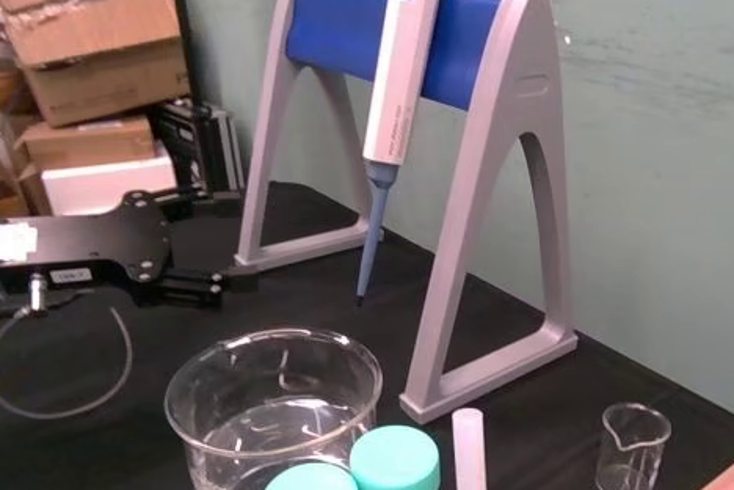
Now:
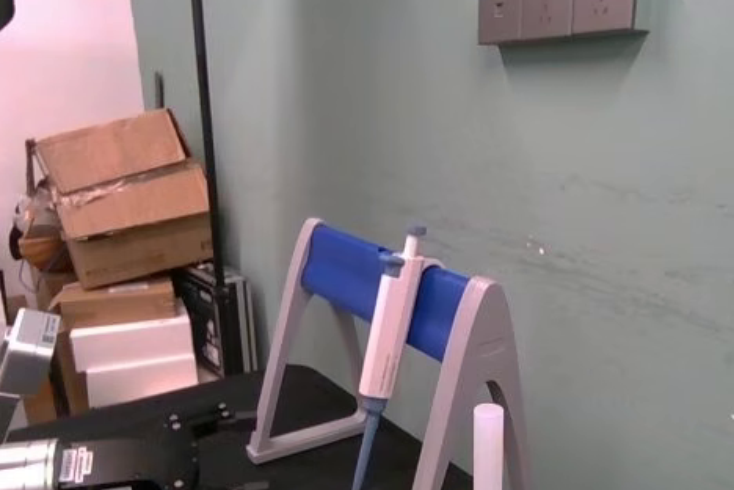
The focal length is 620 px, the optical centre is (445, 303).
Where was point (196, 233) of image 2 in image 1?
[169, 63]
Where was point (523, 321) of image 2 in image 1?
hidden
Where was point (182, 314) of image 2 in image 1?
[163, 155]
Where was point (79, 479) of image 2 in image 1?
[21, 257]
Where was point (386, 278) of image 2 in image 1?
[394, 1]
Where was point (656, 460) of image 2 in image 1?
[691, 276]
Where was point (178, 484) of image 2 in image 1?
[145, 265]
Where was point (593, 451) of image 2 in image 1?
[619, 271]
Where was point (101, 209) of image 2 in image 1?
[57, 31]
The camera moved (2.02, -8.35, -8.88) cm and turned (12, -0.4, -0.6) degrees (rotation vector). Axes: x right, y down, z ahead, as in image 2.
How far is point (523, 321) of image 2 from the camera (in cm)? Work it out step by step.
Same point in image 1: hidden, so can't triangulate
Depth by eye ≈ 96.0 cm
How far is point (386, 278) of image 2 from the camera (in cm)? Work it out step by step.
Same point in image 1: (394, 1)
Lens distortion: small
Without the rotation = (394, 1) rotated by (-12, 0.4, 0.6) degrees = (404, 148)
Parallax in y = 148 - 278 = -130 px
Pixels from centre = 148 - 303 = -155 px
Depth = (focal length · move down - pixels from centre · move ahead) / parallax = (620 · (-8.35) - (-155) · (-8.88)) / (-130) = (-5177 - 1376.4) / (-130) = -6553.4 / (-130) = 50.4 cm
